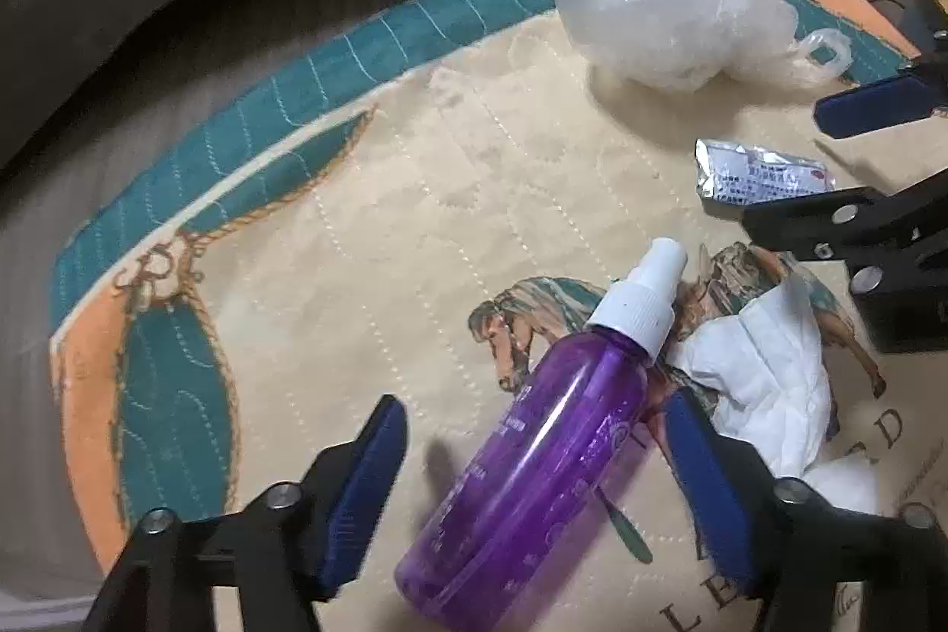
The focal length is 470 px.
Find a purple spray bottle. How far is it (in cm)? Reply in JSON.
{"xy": [500, 520], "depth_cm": 10.3}
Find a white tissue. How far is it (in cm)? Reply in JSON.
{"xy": [763, 365], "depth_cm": 13.4}
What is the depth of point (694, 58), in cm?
15.5
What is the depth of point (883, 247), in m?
0.084
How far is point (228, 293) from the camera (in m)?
0.149
